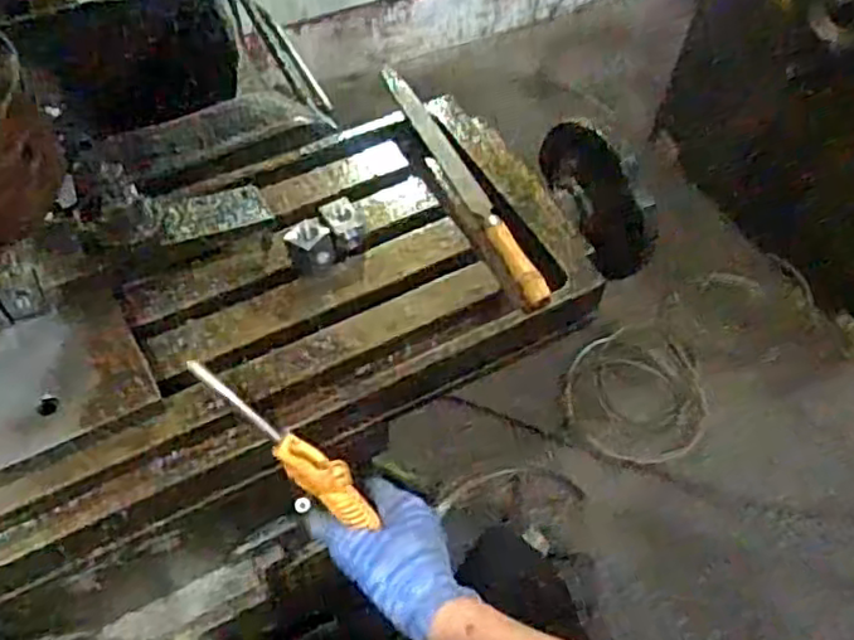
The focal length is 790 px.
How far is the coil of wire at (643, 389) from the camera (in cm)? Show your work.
Edges: (561, 399), (707, 399)
True size ≈ 27.3 cm
Size in pixels = 707 - 561 = 146 px
Depth = focal length · true size / size in pixels = 790 · 27.3 / 146 = 147.7 cm
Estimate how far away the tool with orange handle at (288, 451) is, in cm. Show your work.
Edges: (189, 361), (382, 526)
True size ≈ 16.4 cm
Size in pixels = √((382 - 189)² + (526 - 361)²) = 254 px
Depth = focal length · true size / size in pixels = 790 · 16.4 / 254 = 51.0 cm
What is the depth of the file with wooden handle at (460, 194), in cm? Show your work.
Edges: (380, 73), (542, 307)
True size ≈ 23.4 cm
Size in pixels = √((542 - 380)² + (307 - 73)²) = 285 px
Depth = focal length · true size / size in pixels = 790 · 23.4 / 285 = 64.9 cm
